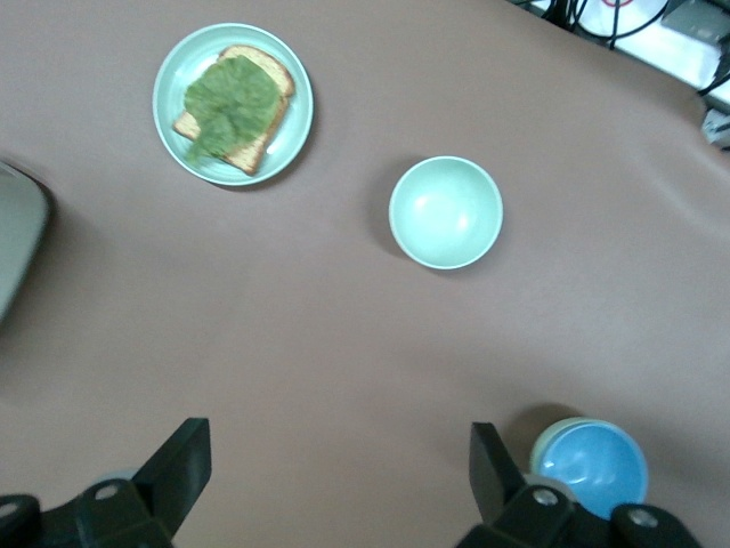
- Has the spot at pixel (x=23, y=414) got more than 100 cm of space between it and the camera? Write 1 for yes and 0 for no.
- 0
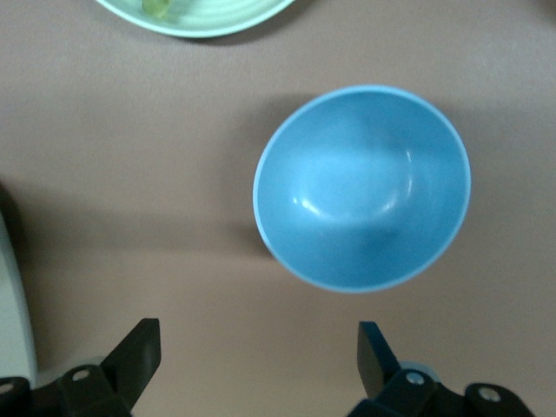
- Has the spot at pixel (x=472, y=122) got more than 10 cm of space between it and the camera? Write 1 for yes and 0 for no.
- 1
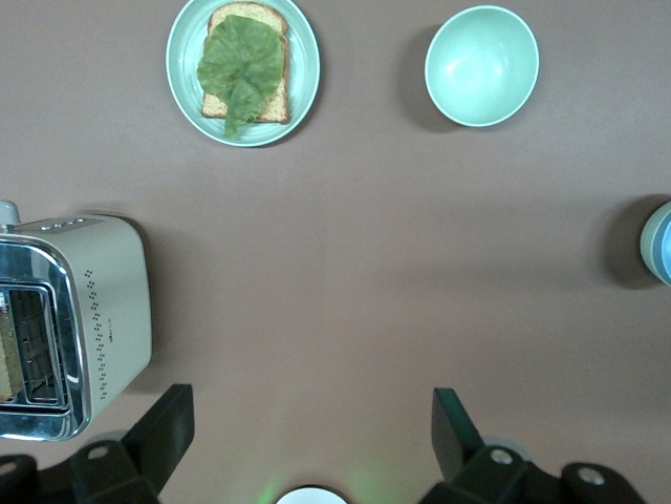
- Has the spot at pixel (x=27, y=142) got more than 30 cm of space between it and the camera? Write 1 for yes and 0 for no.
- 1
